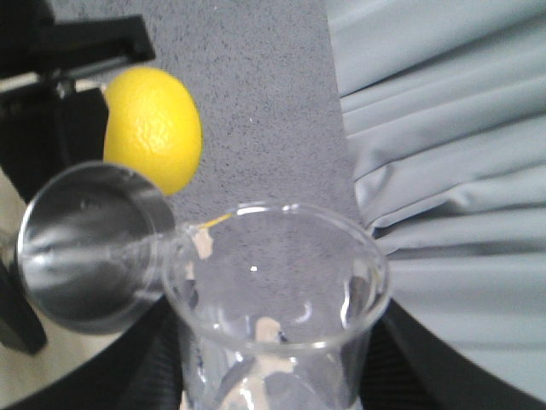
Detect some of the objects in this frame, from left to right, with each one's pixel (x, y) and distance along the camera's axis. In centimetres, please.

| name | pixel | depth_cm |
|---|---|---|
| stainless steel cup | [85, 253] | 12.6 |
| gray curtain | [444, 102] | 48.6 |

